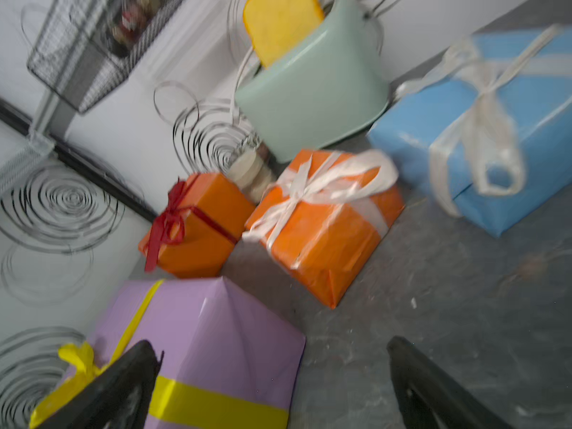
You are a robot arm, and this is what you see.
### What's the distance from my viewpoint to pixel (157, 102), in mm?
Approximately 594 millimeters

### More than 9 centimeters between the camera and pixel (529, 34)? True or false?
True

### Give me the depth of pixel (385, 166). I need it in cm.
Approximately 19.9 centimeters

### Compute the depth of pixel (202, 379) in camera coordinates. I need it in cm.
Approximately 17.0 centimeters

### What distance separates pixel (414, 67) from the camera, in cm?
Approximately 45.8 centimeters

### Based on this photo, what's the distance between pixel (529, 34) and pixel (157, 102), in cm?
Approximately 66.9 centimeters

